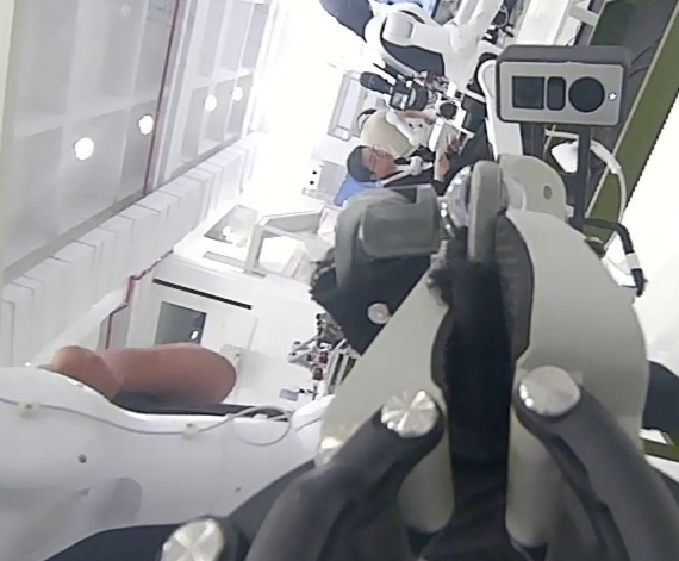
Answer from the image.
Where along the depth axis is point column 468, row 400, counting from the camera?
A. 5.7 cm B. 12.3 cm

B

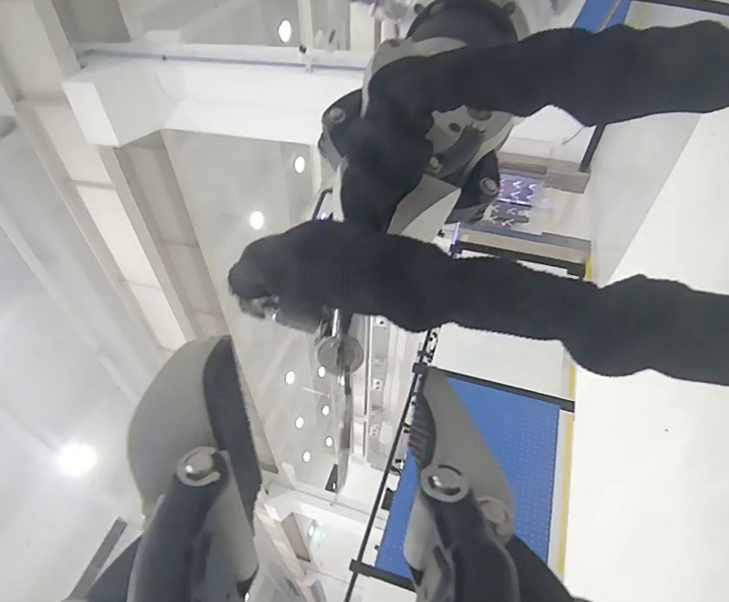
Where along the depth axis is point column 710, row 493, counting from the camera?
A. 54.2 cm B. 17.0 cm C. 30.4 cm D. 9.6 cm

C

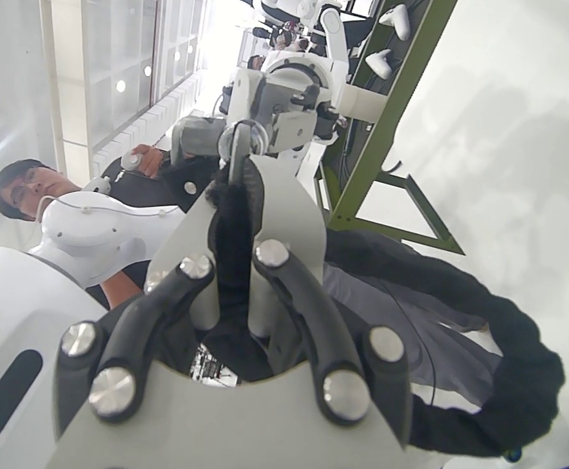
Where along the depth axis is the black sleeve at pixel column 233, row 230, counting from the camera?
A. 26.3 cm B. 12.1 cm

B

